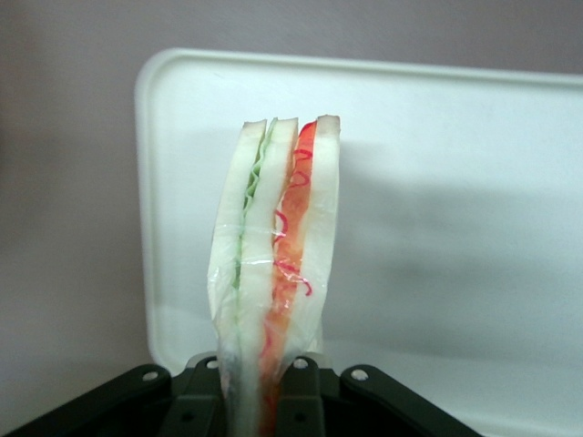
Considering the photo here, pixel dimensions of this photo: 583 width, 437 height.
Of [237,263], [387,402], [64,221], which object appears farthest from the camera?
[64,221]

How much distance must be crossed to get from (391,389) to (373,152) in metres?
0.169

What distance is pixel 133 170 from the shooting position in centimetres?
27.1

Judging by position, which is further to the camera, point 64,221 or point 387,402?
point 64,221

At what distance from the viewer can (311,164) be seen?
13.7 cm

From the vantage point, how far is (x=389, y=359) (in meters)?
0.285

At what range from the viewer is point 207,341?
0.306m

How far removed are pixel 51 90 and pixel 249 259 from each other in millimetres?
247

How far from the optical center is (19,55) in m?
0.259

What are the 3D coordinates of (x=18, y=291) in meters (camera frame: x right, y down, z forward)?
(-0.254, 0.063, 0.324)

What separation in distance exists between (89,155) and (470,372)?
13.56 inches

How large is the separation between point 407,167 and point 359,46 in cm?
8.4

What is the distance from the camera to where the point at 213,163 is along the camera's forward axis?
0.846 ft

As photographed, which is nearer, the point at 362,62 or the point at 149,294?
the point at 362,62

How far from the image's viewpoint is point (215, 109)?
24.6cm

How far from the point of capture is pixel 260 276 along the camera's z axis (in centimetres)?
11.7

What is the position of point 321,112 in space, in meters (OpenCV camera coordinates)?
(0.018, -0.074, 0.236)

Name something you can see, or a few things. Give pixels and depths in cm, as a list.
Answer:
- tray [455, 228]: 24.6 cm
- wrapped sandwich [273, 264]: 11.9 cm
